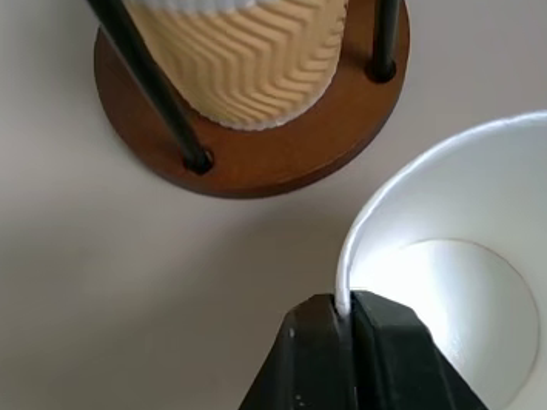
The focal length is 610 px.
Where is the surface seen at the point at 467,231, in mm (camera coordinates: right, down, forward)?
(47, 7, 148)

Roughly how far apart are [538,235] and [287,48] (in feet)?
0.239

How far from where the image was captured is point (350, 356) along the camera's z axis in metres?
0.076

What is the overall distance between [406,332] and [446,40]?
0.158 metres

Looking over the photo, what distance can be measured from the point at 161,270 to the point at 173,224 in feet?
0.052

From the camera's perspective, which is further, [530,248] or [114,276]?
[114,276]

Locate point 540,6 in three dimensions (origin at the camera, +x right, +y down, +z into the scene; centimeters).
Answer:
(9.0, -6.6, 21.0)

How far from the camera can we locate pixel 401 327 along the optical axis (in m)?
0.076

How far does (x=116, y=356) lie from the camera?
19.0 centimetres

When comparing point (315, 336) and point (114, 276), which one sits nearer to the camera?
point (315, 336)

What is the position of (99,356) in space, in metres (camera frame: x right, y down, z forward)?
(-0.056, 0.049, 0.190)

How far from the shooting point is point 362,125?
0.196 m

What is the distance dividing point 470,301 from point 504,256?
0.014 metres

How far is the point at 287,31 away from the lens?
14.3 centimetres

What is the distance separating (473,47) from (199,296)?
0.123m

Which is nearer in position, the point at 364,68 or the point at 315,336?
the point at 315,336

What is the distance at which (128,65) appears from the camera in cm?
14.1

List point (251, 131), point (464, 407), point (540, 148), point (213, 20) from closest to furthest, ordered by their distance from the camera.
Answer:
point (464, 407) → point (540, 148) → point (213, 20) → point (251, 131)

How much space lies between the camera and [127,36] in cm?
13.3

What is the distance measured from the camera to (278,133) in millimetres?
197

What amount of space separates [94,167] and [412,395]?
0.549ft

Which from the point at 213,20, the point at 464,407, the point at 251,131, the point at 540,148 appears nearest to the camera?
the point at 464,407

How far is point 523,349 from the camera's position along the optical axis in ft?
0.494
